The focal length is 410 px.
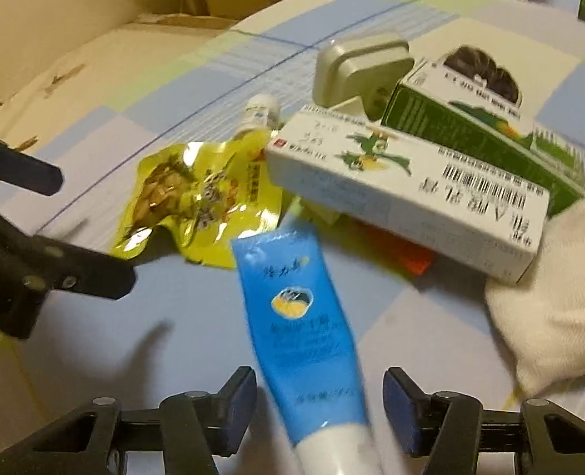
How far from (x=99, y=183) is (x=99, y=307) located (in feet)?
0.369

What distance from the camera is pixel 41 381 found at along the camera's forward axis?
181 millimetres

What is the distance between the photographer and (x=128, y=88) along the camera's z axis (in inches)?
14.83

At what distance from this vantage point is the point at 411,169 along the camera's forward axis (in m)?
0.164

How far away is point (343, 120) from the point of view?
18.7 centimetres

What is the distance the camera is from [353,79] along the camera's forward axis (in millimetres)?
237

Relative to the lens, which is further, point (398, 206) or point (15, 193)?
point (15, 193)

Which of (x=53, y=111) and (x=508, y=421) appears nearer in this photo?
(x=508, y=421)

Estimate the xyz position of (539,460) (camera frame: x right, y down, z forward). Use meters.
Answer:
(0.043, 0.038, 0.056)

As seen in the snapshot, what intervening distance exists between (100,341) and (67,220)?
0.110 metres

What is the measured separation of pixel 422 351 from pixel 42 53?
169.5 centimetres

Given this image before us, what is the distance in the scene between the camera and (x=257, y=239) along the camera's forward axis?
0.668ft

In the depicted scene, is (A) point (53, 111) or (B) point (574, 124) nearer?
(B) point (574, 124)

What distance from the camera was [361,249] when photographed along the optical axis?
0.204 m

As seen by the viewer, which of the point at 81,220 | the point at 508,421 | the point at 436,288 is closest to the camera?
the point at 508,421

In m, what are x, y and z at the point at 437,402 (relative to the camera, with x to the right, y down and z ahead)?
(0.034, 0.039, 0.089)

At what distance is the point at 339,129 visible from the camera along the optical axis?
0.183 m

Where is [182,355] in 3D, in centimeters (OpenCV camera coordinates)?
(-5.1, 5.3, 18.1)

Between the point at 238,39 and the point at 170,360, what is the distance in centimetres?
35.7

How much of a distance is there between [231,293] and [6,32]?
1.591m

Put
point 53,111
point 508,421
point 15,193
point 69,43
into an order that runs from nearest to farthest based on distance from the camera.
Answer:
1. point 508,421
2. point 15,193
3. point 53,111
4. point 69,43

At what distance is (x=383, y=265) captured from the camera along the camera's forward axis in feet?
0.644

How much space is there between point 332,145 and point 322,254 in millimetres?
55
